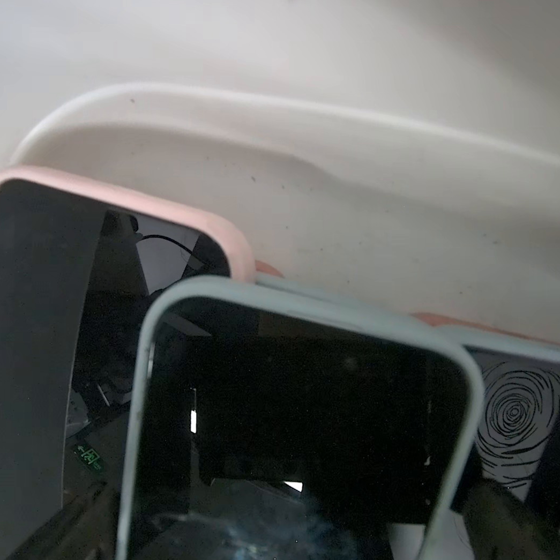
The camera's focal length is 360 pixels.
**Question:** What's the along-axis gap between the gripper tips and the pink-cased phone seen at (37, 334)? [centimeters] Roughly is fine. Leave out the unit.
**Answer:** 2

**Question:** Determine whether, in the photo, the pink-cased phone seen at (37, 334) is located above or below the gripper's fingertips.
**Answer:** above

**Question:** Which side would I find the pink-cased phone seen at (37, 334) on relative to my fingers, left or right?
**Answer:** left

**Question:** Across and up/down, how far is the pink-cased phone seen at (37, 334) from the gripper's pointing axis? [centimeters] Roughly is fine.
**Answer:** left 7; up 3

